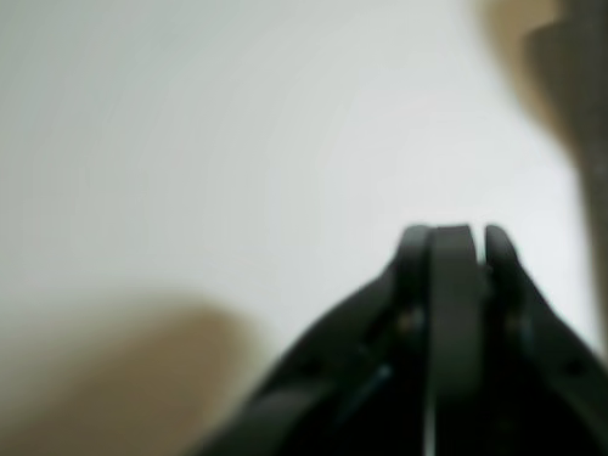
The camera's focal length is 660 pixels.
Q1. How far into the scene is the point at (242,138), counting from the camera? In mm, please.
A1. The camera is 173 millimetres from the point at (242,138).

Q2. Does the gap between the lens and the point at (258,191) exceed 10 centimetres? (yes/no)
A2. yes

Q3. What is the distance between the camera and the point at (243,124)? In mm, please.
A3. About 173 millimetres.

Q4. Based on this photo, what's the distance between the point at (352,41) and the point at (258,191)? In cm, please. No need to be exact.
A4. It comes to 5 centimetres.

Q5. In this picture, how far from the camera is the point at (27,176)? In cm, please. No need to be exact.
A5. 17 centimetres from the camera.

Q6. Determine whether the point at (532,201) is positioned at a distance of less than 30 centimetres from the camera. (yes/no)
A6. yes

